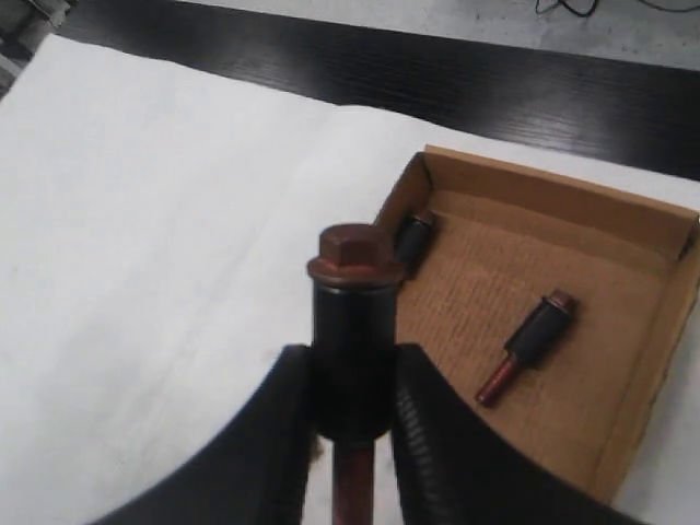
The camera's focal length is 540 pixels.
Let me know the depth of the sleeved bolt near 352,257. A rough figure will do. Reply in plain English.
The distance from the camera to the sleeved bolt near 352,257 is 11 centimeters.

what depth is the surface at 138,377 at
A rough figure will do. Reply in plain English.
The z-distance from the camera to the surface at 138,377 is 39 centimeters.

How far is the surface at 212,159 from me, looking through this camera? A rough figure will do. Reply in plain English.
Looking through the camera, the surface at 212,159 is about 44 centimeters away.

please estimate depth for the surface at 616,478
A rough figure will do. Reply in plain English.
The surface at 616,478 appears at a camera distance of 23 centimeters.

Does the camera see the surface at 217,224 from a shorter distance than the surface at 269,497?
No

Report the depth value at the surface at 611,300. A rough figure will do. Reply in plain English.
From the viewpoint of this photo, the surface at 611,300 is 29 centimeters away.

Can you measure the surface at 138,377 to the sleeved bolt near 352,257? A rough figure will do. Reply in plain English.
Straight-line distance, the surface at 138,377 to the sleeved bolt near 352,257: 33 centimeters.

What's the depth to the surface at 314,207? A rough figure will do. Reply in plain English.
From the lens, the surface at 314,207 is about 39 centimeters away.

